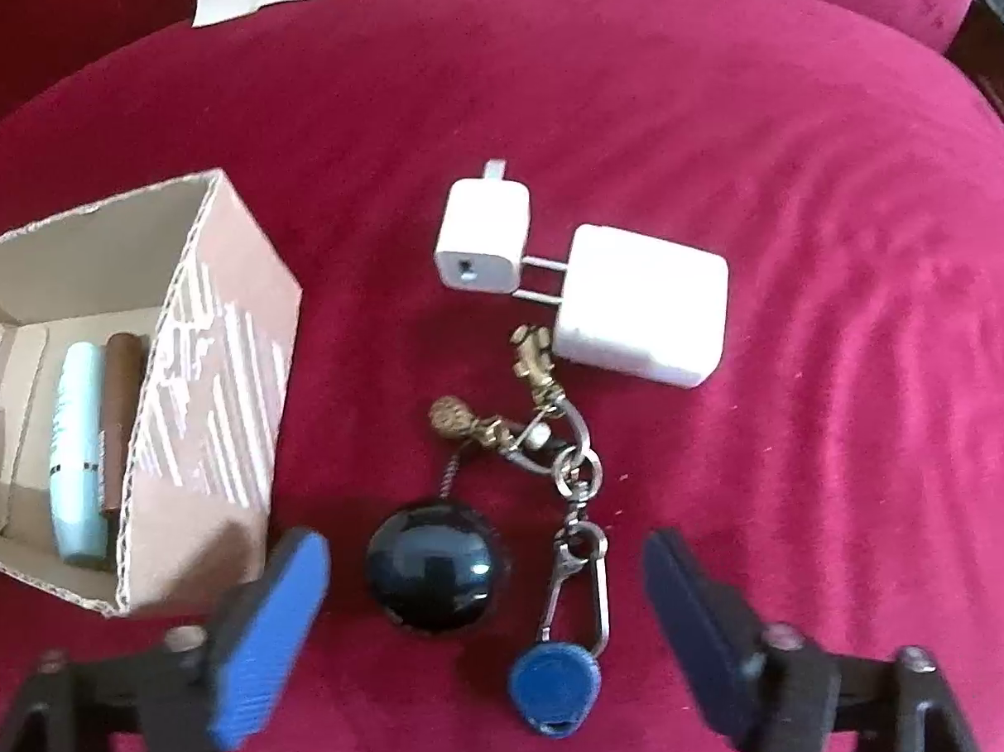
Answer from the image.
<question>Which direction would be a mistaken instruction for sliding from the large white charger @ 641,304 over to the black ball in this image, right or left?</question>
<answer>right</answer>
<question>If this photo were flipped top-to-bottom, would the small white charger @ 484,233 appear to the right or left of the large white charger @ 641,304?</question>
<answer>left</answer>
<question>Reading the image from its top edge downward, does the keychain come before the large white charger @ 641,304?</question>
<answer>no</answer>
<question>Working up from the photo's lower edge, would the large white charger @ 641,304 be met later than the blue fob?</question>
<answer>yes</answer>
